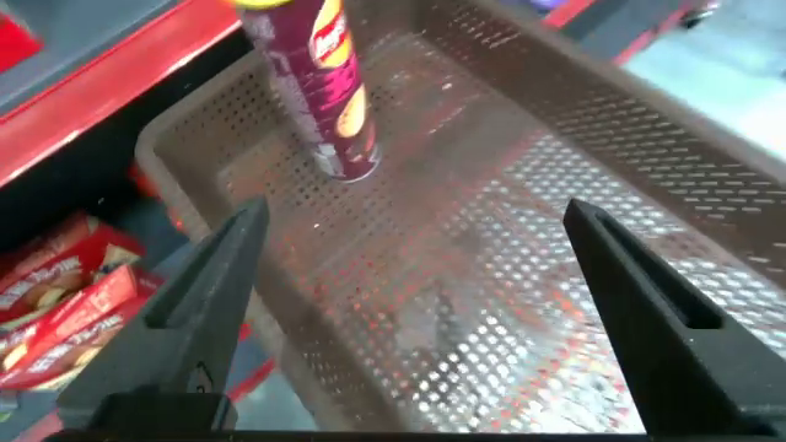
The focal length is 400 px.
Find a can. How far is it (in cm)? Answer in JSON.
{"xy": [299, 32], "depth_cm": 27.7}
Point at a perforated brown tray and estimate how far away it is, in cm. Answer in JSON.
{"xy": [421, 311], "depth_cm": 37.9}
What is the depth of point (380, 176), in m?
0.436
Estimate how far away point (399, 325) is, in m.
0.375
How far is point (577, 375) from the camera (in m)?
0.347
